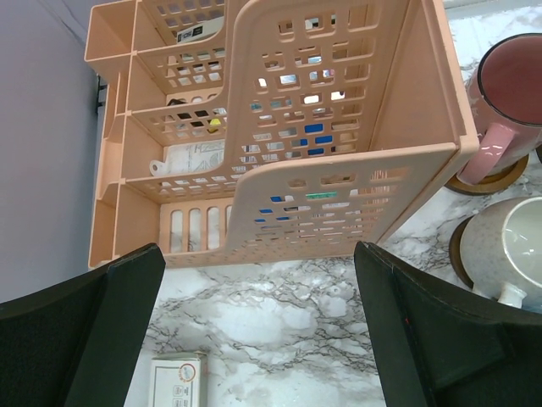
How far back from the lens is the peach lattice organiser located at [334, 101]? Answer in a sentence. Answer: The camera is separated from the peach lattice organiser by 22.2 cm.
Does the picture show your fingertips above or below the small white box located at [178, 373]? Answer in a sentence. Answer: In the picture, the fingertips are above the small white box located at [178, 373].
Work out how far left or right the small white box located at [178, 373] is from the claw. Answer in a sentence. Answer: Relative to the jaws, the side-to-side position of the small white box located at [178, 373] is 9.0 cm left.
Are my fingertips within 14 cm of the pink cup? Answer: no
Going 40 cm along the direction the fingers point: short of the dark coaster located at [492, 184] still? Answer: no
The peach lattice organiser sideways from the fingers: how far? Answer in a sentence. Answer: Measured sideways from the fingers, the position of the peach lattice organiser is 4.8 cm right.
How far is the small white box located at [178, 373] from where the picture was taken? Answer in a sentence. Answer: Seen from the camera, the small white box located at [178, 373] lies at a depth of 33.5 cm.
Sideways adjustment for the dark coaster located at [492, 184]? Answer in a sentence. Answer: The sideways correction needed to align the end effector with the dark coaster located at [492, 184] is 24.7 cm right.
